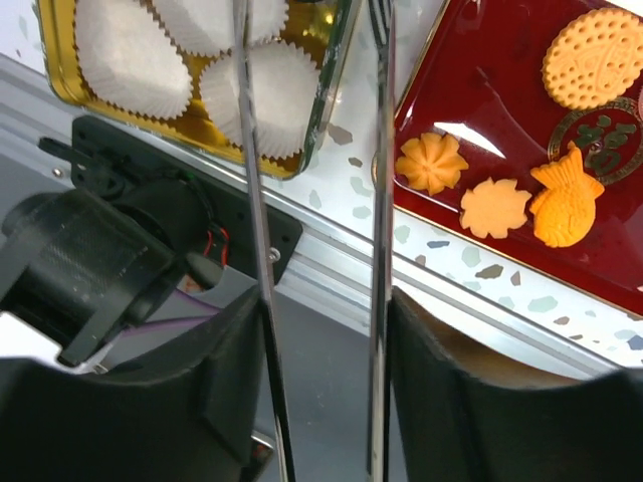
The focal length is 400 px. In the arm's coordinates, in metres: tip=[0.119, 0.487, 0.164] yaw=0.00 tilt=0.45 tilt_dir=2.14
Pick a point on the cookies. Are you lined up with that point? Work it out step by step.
Cookies: at (502, 191)
Where the gripper would land: (380, 177)
Error right in the image: about 0.078 m
Error up in the image: about -0.001 m
Image right, in the arm's axes = (cos(yaw), sin(yaw)) = (cos(0.00), sin(0.00)) = (1.000, 0.000)
Image up, in the arm's axes = (-sin(yaw), cos(yaw)) = (0.000, 1.000)
Move = error right * image right + error up * image up = 0.078 * (1.000, 0.000) + (-0.001) * (0.000, 1.000) = (0.078, -0.001) m
Goal = tip + move = (0.119, 0.487) + (0.078, -0.001) = (0.197, 0.486) m
Length of the move = sqrt(0.078^2 + (-0.001)^2) = 0.078 m
Lined up (within 0.02 m)? 0.078 >= 0.02, so no
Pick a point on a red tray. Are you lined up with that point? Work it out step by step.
Red tray: at (471, 90)
Where the gripper would land: (380, 177)
Error right in the image: about 0.051 m
Error up in the image: about 0.057 m
Image right, in the arm's axes = (cos(yaw), sin(yaw)) = (cos(0.00), sin(0.00)) = (1.000, 0.000)
Image up, in the arm's axes = (-sin(yaw), cos(yaw)) = (0.000, 1.000)
Move = error right * image right + error up * image up = 0.051 * (1.000, 0.000) + 0.057 * (0.000, 1.000) = (0.051, 0.057) m
Goal = tip + move = (0.119, 0.487) + (0.051, 0.057) = (0.170, 0.544) m
Length of the move = sqrt(0.051^2 + 0.057^2) = 0.076 m
Lined up (within 0.02 m)? 0.076 >= 0.02, so no
